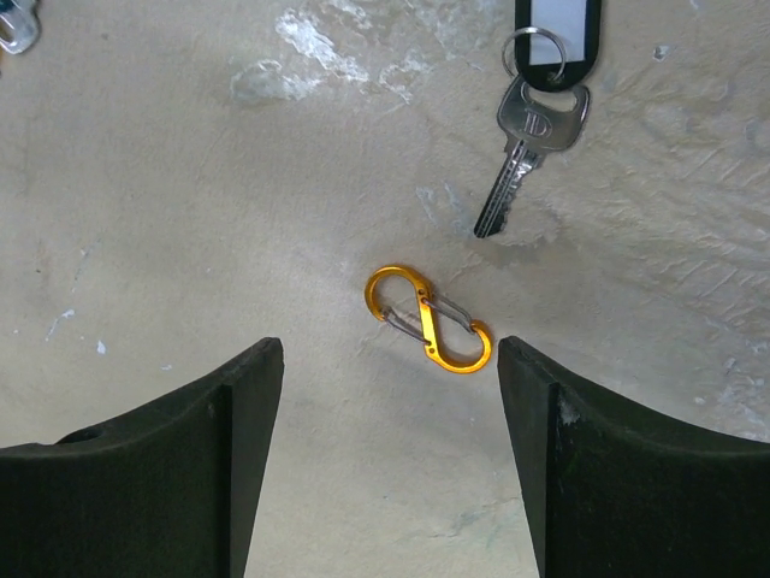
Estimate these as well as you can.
How far is it, along the gripper's heading, from the fingertips to the white label at pixel (x=568, y=21)? -> 55 mm
remaining TCP advance to the silver key at pixel (x=538, y=131)? -> 45 mm
How far laterally do the gripper fingers have to travel to be aligned with the white label at pixel (x=568, y=21)? -> right by 48 mm
Tell me the sideways offset of the silver key at pixel (x=538, y=131) relative to the end effector. -> right by 45 mm
